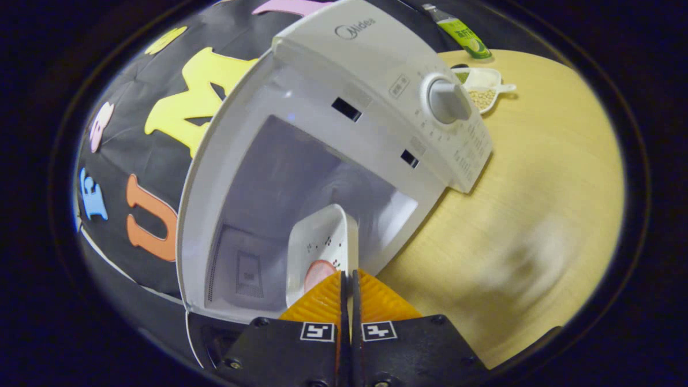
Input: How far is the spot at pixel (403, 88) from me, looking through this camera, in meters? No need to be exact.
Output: 0.10 meters
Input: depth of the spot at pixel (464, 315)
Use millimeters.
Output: 122 millimeters
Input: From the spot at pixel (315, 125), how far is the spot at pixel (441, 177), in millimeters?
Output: 150 millimeters
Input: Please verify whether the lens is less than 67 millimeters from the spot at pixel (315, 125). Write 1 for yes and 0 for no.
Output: 0
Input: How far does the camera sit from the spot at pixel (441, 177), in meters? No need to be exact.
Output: 0.19 meters
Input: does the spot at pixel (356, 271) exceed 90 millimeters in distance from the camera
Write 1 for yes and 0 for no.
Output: 1
